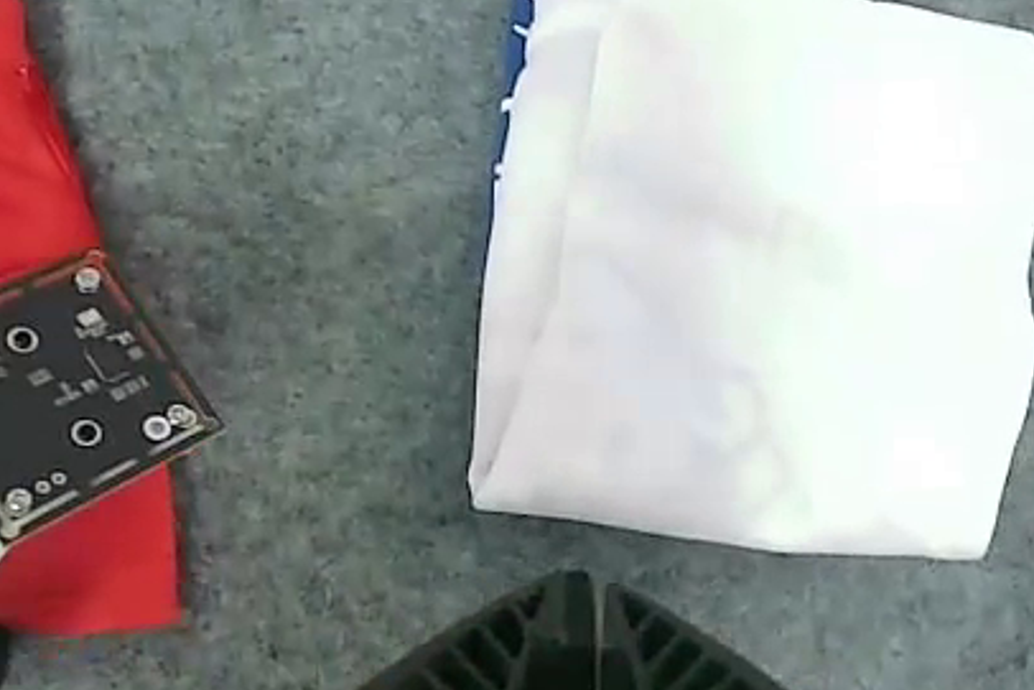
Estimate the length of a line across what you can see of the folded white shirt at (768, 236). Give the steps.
Physical size ≈ 15.2 cm
Endpoints: (488, 215), (1031, 257)
Size in the image = √((1031 − 488)² + (257 − 215)²) = 545 px
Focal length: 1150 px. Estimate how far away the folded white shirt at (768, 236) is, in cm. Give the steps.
Depth = focal length × physical size / size in the image = 1150 × 15.2 / 545 = 32.1 cm
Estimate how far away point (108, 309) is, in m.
0.185
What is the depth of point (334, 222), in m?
0.334
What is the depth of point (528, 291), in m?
0.294
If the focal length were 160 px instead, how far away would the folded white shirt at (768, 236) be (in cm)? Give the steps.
Depth = focal length × physical size / size in the image = 160 × 15.2 / 545 = 4.5 cm
